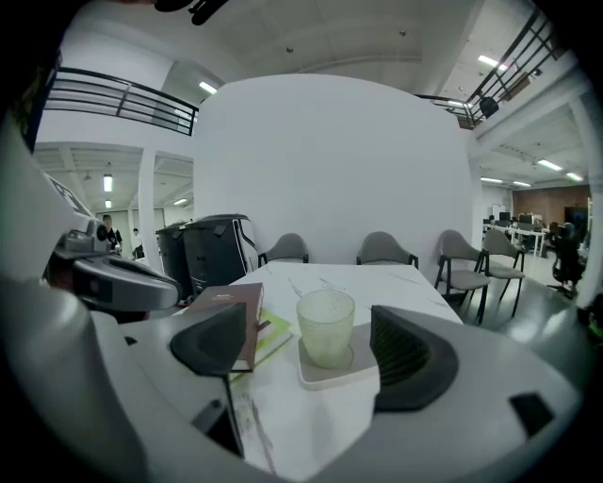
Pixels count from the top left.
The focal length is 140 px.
the black bin near x=217, y=249 depth from viewpoint:
1.15 m
real distance the small grey square coaster near x=332, y=371 to the black bin near x=217, y=249:
1.29 m
the small grey square coaster near x=332, y=371 depth estimate:
0.16 m
